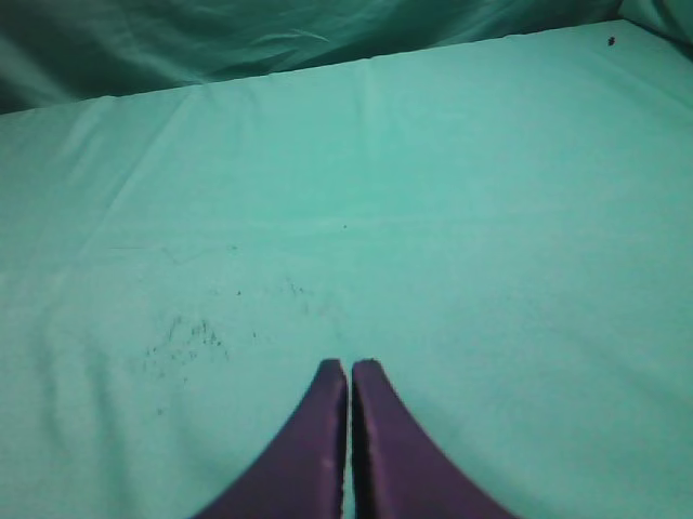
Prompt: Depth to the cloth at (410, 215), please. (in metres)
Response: It's 0.391 metres away.

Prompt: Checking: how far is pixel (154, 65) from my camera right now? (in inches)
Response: Close to 28.6 inches.

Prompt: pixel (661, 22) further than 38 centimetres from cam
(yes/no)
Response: yes

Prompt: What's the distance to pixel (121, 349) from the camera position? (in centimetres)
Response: About 33.6 centimetres.

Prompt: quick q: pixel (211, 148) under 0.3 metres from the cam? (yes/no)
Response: no

